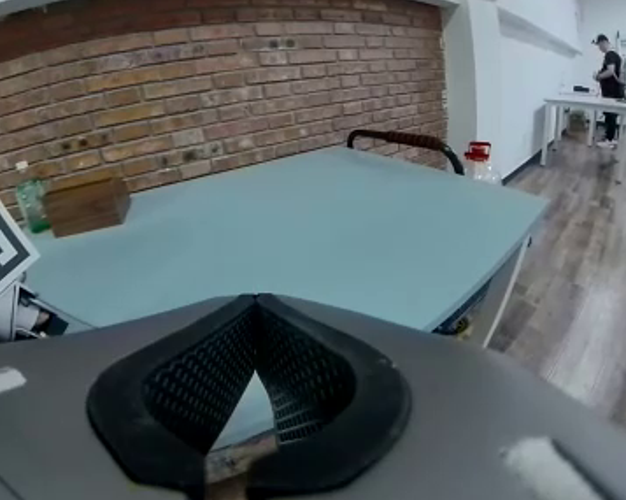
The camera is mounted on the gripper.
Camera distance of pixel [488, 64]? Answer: 47.6 in
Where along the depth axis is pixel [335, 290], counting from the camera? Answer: 14.8 in
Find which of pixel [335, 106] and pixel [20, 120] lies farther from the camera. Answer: Pixel [335, 106]
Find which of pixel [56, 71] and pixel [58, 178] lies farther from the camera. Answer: Pixel [58, 178]
